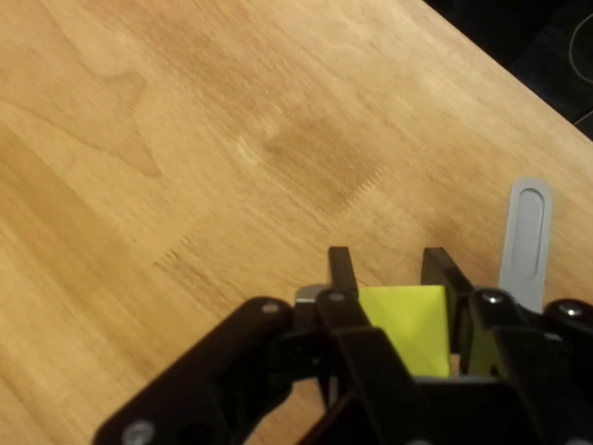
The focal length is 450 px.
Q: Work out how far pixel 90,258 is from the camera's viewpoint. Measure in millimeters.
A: That's 238 millimeters.
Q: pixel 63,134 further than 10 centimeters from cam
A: yes
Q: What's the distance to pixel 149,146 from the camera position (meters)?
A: About 0.252 meters from the camera.
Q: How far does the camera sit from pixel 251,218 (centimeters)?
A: 24.6 centimeters from the camera.
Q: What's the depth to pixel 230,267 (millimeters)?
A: Roughly 240 millimeters.
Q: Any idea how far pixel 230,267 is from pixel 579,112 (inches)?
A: Looks like 47.0 inches.
